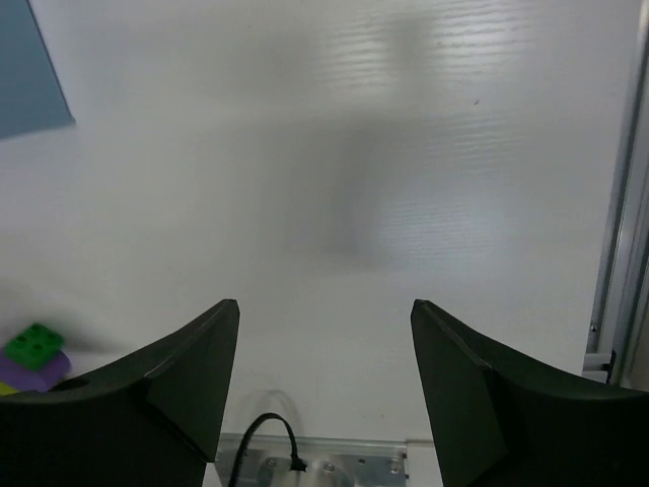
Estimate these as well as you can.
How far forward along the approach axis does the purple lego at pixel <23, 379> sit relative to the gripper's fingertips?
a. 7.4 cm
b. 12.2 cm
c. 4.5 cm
a
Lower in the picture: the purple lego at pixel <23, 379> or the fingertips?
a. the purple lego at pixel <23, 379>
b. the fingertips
a
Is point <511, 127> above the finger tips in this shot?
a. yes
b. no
a
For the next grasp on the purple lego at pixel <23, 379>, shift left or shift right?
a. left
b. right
a
